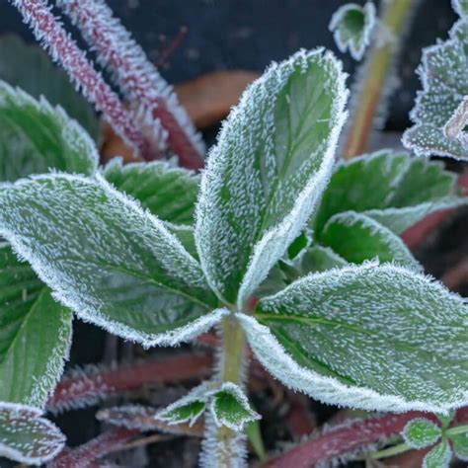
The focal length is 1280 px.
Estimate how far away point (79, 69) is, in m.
0.32
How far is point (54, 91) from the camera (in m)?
0.39
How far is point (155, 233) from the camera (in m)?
0.28
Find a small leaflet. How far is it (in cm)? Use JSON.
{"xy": [421, 432], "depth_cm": 29.9}
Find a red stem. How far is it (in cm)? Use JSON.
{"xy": [125, 380], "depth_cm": 35.8}
